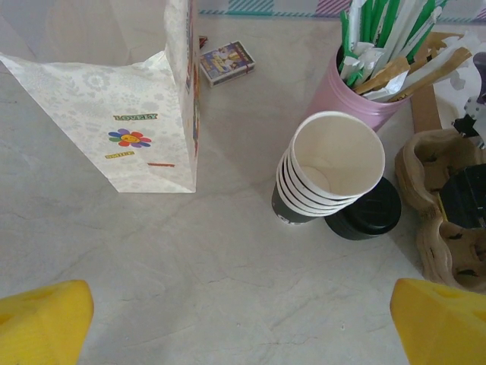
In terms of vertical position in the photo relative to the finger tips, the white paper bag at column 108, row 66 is further up.
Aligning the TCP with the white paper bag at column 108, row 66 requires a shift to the left.
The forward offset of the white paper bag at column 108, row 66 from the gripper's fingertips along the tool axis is 14.1 centimetres.
